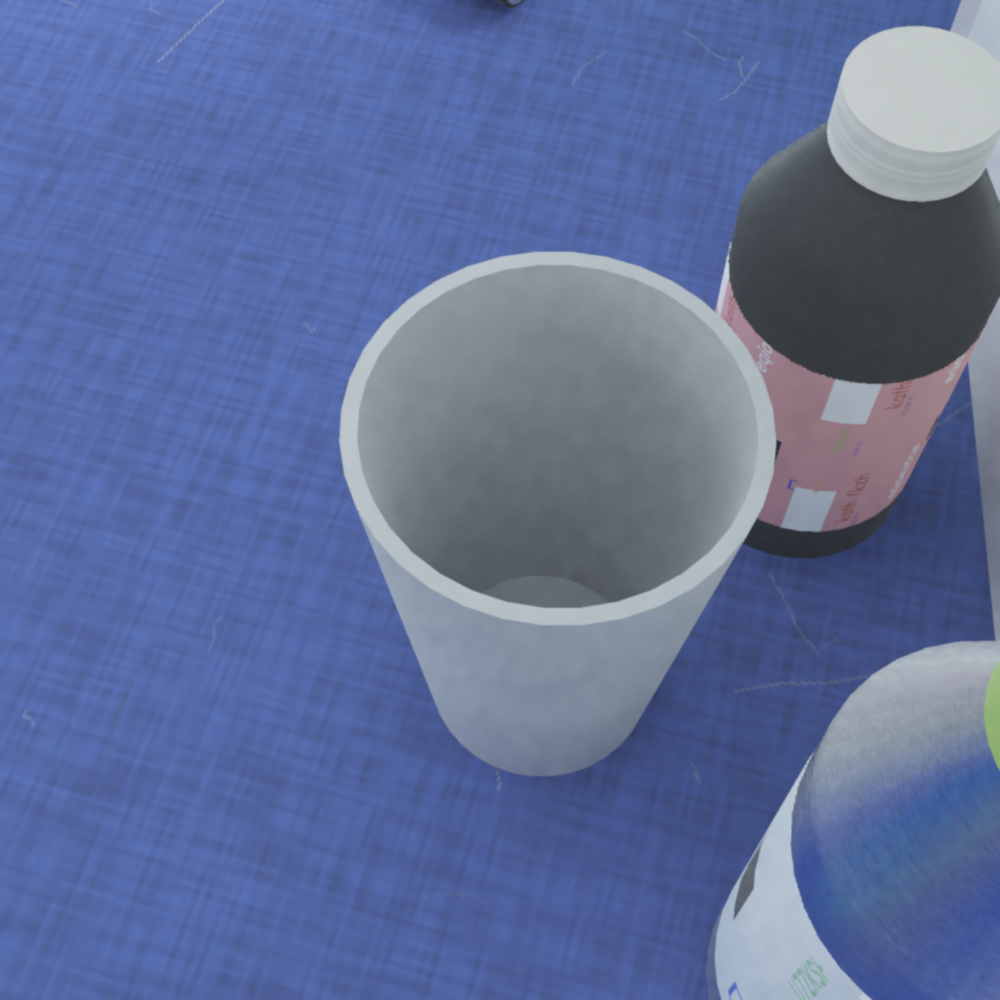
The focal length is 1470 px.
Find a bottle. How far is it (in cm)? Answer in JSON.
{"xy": [867, 281], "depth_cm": 27.7}
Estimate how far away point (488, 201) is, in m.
0.419
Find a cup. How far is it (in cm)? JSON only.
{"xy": [553, 491], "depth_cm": 32.8}
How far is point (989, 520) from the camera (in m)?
0.365
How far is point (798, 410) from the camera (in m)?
0.309
